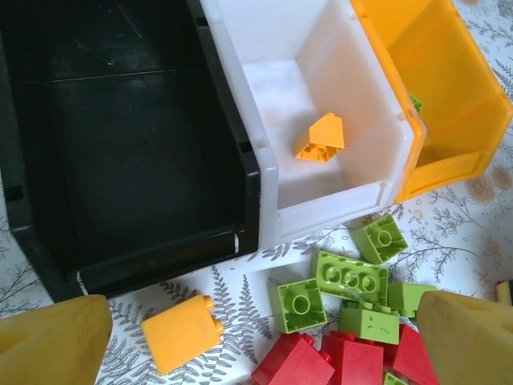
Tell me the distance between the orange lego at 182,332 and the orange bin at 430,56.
approx. 34.3 centimeters
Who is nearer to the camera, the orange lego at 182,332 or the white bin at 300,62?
the orange lego
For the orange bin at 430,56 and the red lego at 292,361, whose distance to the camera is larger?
the orange bin
